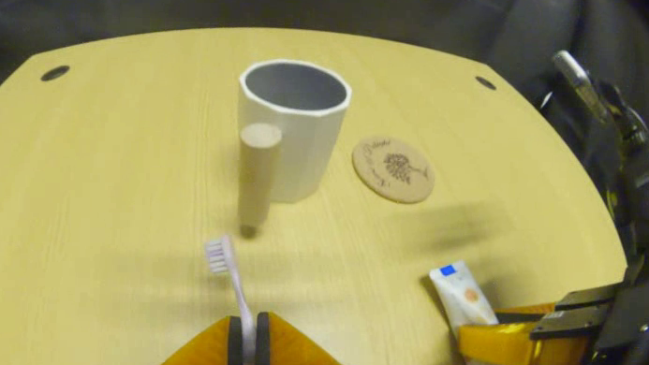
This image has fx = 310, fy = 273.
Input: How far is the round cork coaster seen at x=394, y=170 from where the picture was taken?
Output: Depth: 12.8 in.
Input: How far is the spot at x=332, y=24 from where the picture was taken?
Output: Depth: 22.8 in.
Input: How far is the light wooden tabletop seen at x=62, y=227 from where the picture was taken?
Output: Depth: 7.4 in.
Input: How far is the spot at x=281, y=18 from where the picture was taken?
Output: Depth: 21.4 in.
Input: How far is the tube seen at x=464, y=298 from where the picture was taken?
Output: Depth: 8.6 in.
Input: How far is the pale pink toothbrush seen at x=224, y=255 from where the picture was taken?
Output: Depth: 5.9 in.
